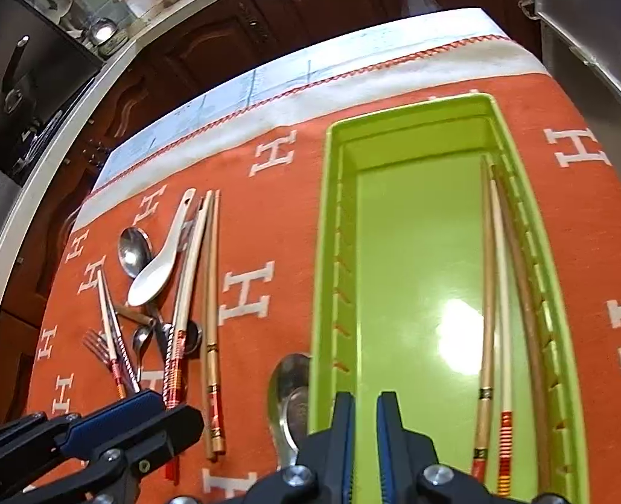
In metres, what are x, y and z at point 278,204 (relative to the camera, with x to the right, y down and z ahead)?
(-0.027, -0.040, 0.309)

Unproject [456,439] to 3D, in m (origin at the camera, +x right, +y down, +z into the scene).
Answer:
(0.073, 0.094, 0.158)

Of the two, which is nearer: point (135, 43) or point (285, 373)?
point (285, 373)

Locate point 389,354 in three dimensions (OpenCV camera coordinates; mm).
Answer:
(44, 58, 199)

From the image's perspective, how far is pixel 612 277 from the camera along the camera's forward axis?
16.2 cm

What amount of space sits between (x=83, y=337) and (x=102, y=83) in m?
0.693

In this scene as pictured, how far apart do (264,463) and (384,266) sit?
0.145 m

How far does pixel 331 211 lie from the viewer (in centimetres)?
22.4

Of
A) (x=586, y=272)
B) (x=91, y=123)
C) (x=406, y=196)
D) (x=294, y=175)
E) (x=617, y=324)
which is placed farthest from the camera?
(x=91, y=123)

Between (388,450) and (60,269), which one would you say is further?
(60,269)

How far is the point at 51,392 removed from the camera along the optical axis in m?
0.345

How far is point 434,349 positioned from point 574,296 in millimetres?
88

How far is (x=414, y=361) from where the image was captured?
19.0 cm

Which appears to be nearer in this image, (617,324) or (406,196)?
(617,324)

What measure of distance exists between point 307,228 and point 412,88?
0.179 meters

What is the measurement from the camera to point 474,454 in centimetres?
14.9

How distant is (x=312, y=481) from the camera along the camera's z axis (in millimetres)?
71

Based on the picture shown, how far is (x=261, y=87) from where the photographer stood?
467 millimetres

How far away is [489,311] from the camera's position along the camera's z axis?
184 millimetres

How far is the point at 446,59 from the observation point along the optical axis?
33.1cm

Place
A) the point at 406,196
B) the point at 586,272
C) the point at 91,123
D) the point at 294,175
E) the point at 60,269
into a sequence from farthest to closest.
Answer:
the point at 91,123 → the point at 60,269 → the point at 294,175 → the point at 406,196 → the point at 586,272

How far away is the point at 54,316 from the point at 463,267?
0.507 metres

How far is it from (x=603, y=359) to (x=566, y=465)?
2.73 inches
